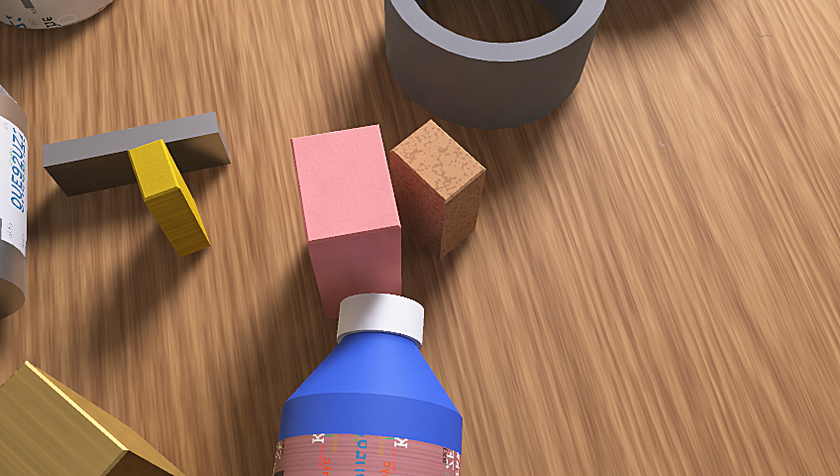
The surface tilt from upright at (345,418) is 76 deg.
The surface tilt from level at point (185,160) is 90 deg.
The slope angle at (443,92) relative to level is 90 deg.
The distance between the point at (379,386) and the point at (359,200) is 5.9 centimeters.
